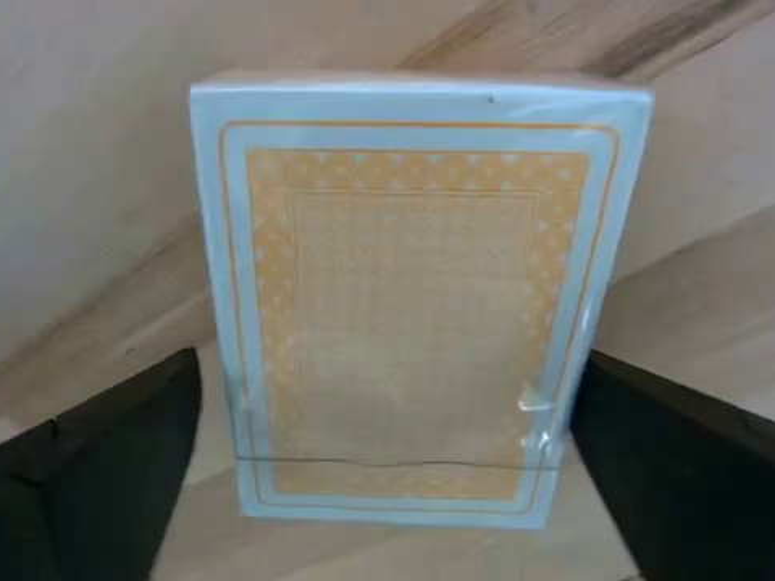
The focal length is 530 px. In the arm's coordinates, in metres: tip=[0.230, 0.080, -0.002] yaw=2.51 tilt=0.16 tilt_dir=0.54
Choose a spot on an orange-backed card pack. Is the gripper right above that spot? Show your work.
Orange-backed card pack: pixel (409, 291)
Spot straight below the gripper: (395, 376)
Gap right in the picture ~ 0.000 m
Gap up in the picture ~ 0.027 m
Picture right, in the arm's axes = (cos(yaw), sin(yaw)) = (cos(2.51), sin(2.51)) = (-0.807, 0.590)
Picture up, in the arm's axes = (-sin(yaw), cos(yaw)) = (-0.590, -0.807)
Move = gap right * picture right + gap up * picture up = 0.000 * (-0.807, 0.590) + 0.027 * (-0.590, -0.807) = (-0.016, -0.022) m
Goal = tip + move = (0.230, 0.080) + (-0.016, -0.022) = (0.214, 0.058) m
Length of the move = sqrt((-0.016)**2 + (-0.022)**2) = 0.027 m
Lined up (within 0.02 m)? 0.027 >= 0.02, so no
